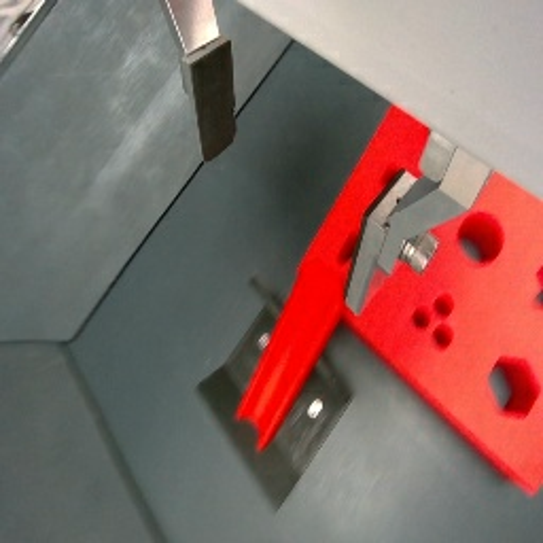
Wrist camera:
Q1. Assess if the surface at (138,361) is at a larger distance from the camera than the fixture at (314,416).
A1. yes

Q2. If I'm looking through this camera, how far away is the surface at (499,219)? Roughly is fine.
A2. 29 centimeters

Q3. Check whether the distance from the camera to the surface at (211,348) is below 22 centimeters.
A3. no

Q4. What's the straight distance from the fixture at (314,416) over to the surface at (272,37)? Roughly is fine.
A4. 36 centimeters

